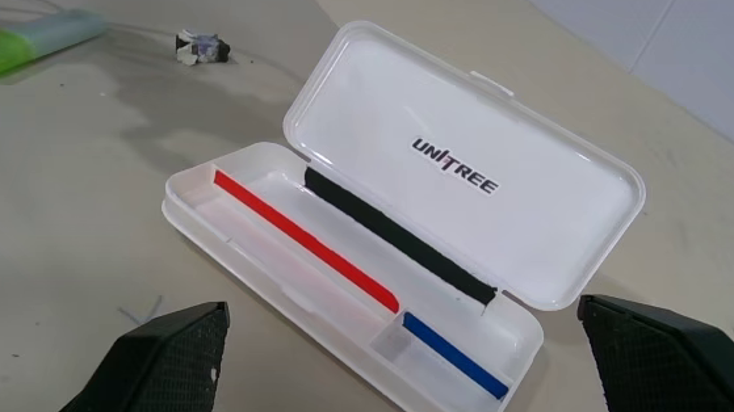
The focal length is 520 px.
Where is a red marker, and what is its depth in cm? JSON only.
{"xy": [230, 185], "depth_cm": 27.9}
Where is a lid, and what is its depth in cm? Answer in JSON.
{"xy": [519, 201], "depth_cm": 28.3}
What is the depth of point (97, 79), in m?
0.350
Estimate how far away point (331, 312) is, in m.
0.247
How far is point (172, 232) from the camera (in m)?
0.260
